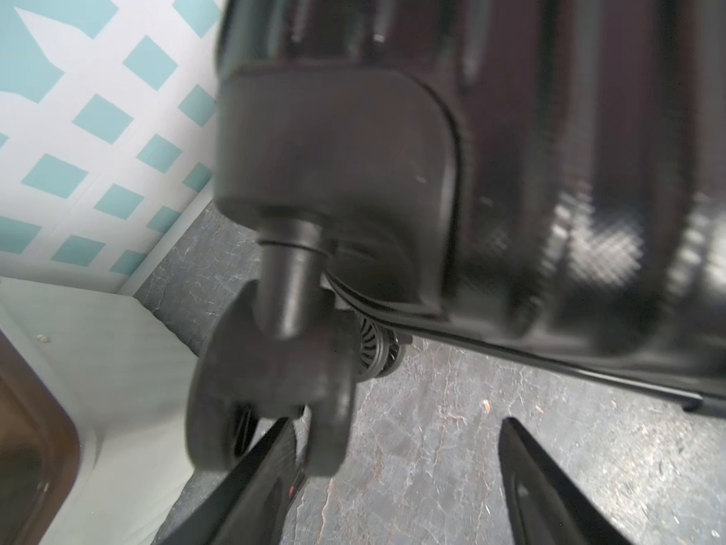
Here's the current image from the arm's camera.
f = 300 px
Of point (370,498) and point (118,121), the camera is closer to point (370,498).
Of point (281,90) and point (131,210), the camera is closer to point (281,90).
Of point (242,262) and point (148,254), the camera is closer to point (242,262).
